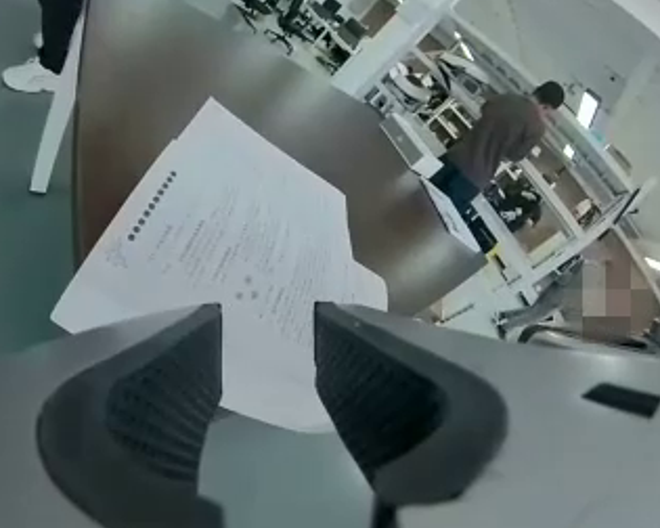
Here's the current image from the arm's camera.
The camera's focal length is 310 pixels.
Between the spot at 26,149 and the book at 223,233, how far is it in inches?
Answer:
45.2
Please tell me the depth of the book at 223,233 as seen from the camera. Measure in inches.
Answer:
9.5
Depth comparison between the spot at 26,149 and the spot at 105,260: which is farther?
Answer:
spot at 26,149
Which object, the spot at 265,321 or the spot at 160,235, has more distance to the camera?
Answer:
spot at 265,321
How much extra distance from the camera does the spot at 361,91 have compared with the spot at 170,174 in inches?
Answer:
91.2
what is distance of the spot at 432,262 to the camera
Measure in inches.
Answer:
27.7
